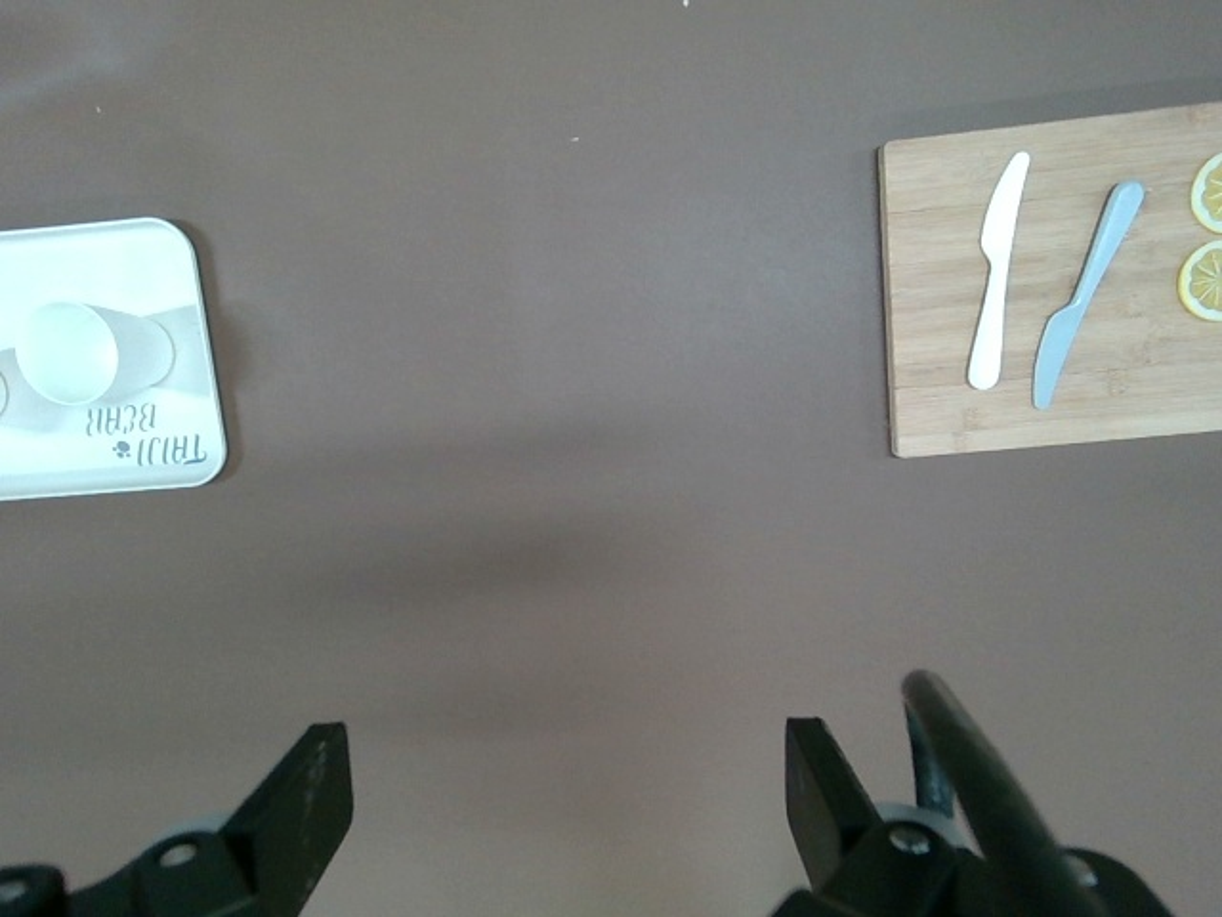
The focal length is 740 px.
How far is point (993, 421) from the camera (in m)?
0.572
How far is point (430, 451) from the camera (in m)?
0.614
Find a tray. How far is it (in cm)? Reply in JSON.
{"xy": [115, 469], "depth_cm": 63.1}
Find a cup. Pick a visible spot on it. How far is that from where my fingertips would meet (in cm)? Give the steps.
Where the fingertips would meet: at (566, 730), depth ≈ 16.4 cm
Cup: at (67, 350), depth ≈ 55.4 cm
Forward = object depth - fingertip depth = 55.4 - 16.4 = 39.0 cm
Right of the fingertips ≈ -40.4 cm
Down from the fingertips ≈ -14.4 cm
Total distance = √(forward² + right² + down²) = √(39.0² + (-40.4)² + (-14.4)²) = 58.0 cm
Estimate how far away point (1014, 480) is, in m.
0.590
